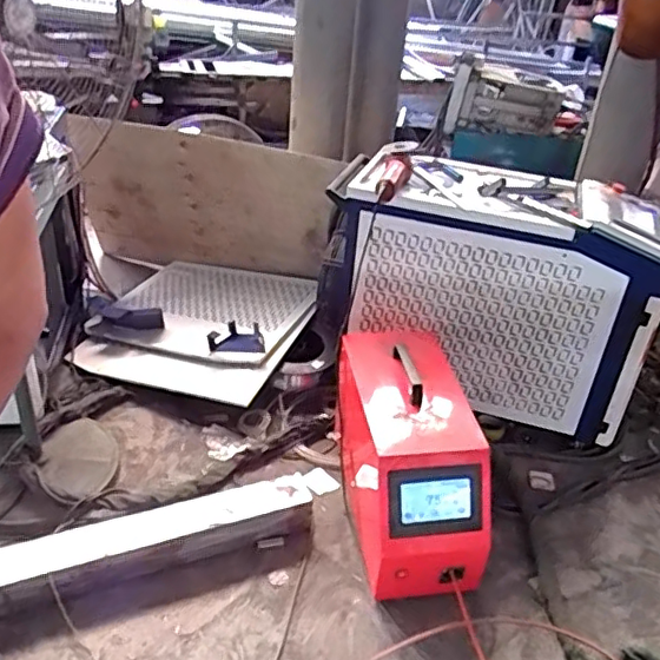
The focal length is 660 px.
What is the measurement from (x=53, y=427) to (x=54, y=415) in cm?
5.1

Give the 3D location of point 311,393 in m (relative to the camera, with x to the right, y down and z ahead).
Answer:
(-0.057, 0.196, 2.054)

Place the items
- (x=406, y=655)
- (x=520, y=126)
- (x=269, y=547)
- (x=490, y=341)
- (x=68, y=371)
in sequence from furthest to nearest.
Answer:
(x=520, y=126) > (x=68, y=371) > (x=490, y=341) > (x=269, y=547) > (x=406, y=655)

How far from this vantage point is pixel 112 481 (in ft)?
5.559

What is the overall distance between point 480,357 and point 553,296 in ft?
0.924

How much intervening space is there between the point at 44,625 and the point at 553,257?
1.429 metres

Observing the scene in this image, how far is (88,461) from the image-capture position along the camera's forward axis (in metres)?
1.707

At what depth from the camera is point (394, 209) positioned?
171.3 cm

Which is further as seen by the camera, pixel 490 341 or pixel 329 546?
pixel 490 341

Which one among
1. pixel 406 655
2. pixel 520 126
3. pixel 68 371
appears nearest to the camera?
pixel 406 655

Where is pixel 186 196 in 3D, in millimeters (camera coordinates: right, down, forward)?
(-516, -482, 2386)

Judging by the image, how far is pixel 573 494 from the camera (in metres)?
1.808

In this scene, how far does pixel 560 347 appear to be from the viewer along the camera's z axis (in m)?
1.790

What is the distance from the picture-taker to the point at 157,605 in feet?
4.909

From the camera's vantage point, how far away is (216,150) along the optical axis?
2.265m

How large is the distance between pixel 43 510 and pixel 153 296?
3.198ft

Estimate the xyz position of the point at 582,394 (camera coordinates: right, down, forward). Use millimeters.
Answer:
(691, 176, 1811)

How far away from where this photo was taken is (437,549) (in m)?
1.451

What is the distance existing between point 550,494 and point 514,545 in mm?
196

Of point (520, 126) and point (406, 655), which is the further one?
point (520, 126)

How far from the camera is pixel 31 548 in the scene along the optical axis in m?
1.440

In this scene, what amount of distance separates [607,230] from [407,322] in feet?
1.883
